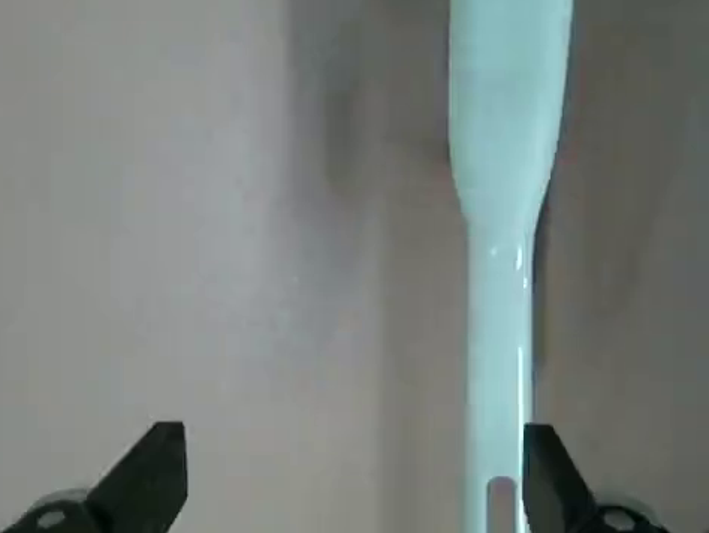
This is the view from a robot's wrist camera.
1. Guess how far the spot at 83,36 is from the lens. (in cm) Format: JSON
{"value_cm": 23.4}
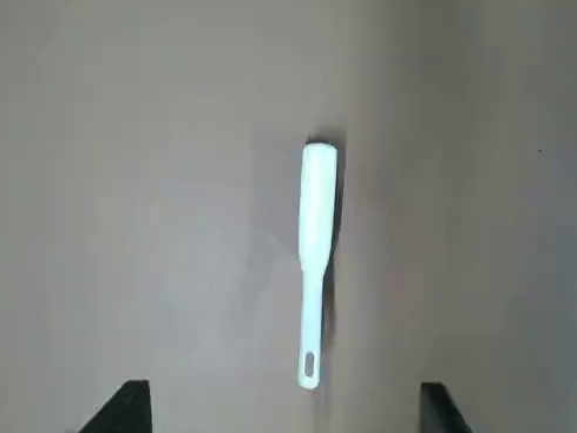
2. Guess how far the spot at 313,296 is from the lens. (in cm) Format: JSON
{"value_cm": 53.1}
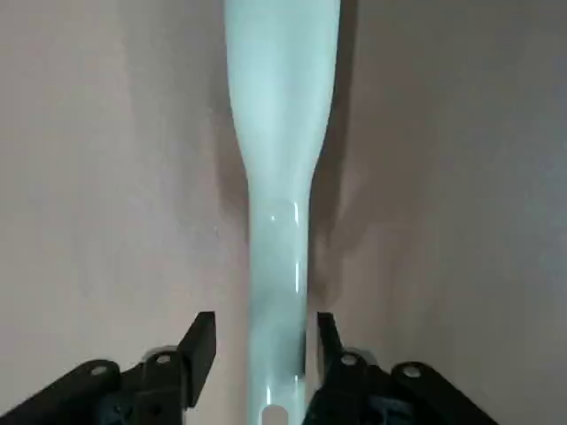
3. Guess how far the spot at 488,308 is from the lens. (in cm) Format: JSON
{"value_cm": 20.3}
